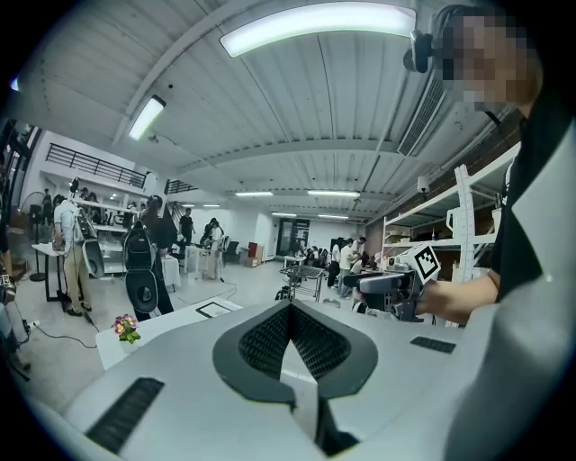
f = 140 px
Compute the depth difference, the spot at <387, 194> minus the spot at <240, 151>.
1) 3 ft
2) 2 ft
1)
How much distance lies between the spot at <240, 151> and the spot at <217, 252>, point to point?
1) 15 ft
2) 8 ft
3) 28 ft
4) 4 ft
2)
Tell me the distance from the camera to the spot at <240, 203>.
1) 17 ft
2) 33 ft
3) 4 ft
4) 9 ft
1)
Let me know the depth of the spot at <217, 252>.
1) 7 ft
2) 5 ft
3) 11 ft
3)
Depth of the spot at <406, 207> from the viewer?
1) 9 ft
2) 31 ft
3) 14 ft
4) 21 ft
1)
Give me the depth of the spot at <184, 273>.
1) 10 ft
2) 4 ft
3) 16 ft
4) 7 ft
1)
